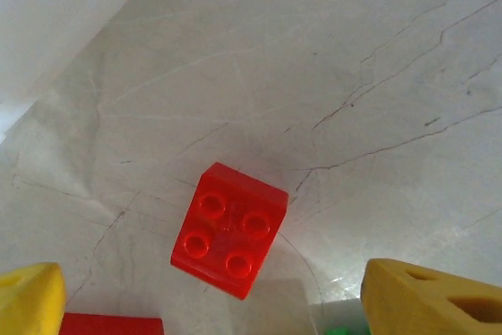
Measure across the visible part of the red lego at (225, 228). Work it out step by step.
Physical span ≈ 3.1 cm
Endpoints: (187, 211), (268, 248)
Span in the image = √((268 − 187)² + (248 − 211)²) = 89 px
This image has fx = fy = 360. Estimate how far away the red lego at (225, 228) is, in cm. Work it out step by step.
Depth = focal length × physical span / span in the image = 360 × 3.1 / 89 = 12.5 cm
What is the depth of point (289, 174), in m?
0.136
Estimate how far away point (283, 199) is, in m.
0.127
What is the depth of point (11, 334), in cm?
7.0
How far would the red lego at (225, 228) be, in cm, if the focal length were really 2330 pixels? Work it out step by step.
Depth = focal length × physical span / span in the image = 2330 × 3.1 / 89 = 81.2 cm
